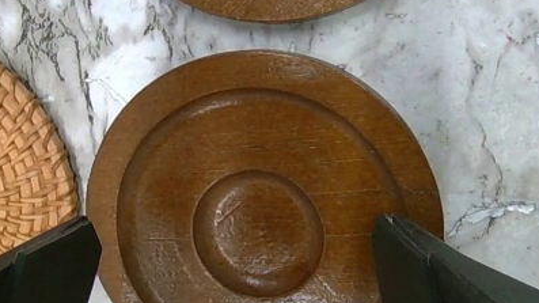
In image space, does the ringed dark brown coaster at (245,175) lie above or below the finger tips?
Above.
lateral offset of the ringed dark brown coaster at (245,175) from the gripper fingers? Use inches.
0.1 inches to the right.
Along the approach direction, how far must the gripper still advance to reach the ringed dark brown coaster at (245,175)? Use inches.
0.6 inches.
